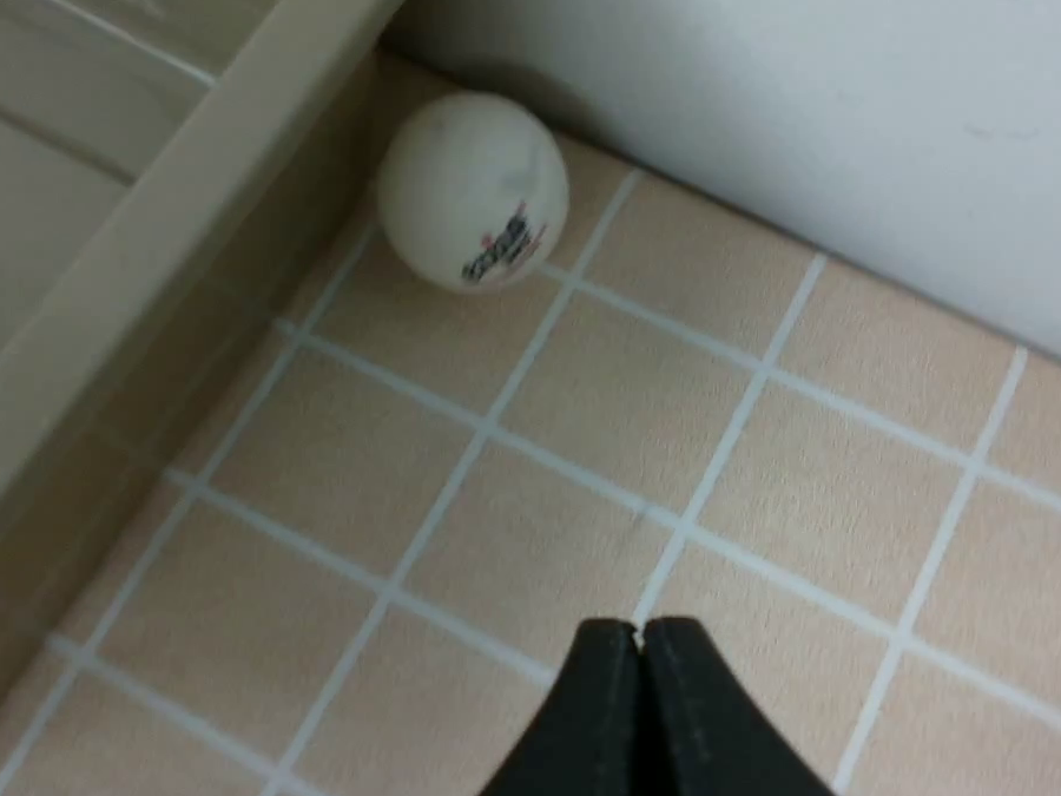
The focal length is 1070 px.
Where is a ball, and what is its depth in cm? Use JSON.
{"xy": [473, 190], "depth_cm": 20.8}
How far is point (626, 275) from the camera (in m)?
0.235
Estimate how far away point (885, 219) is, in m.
0.226
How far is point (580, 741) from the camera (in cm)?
8.8
